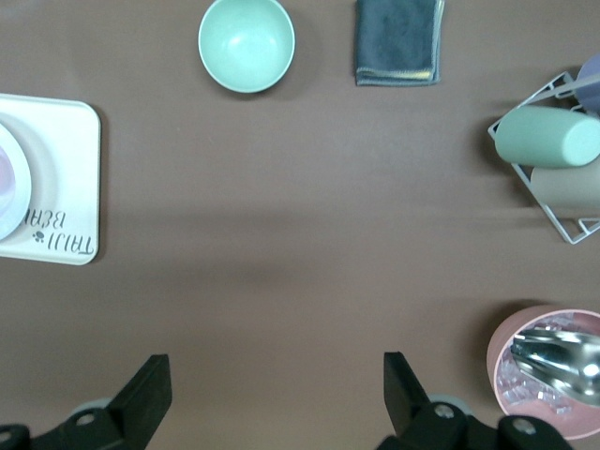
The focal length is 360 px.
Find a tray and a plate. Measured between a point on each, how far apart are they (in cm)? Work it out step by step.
Tray: at (57, 131), depth: about 58.2 cm
Plate: at (15, 175), depth: about 59.4 cm
Offset across the image: about 10.5 cm
Depth offset = 59.4 - 58.2 = 1.2 cm
Distance = sqrt(offset across the image^2 + depth offset^2) = sqrt(10.5^2 + 1.2^2) = 10.6 cm
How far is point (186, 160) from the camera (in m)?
0.58
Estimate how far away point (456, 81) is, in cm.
54.2
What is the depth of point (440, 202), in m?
0.57
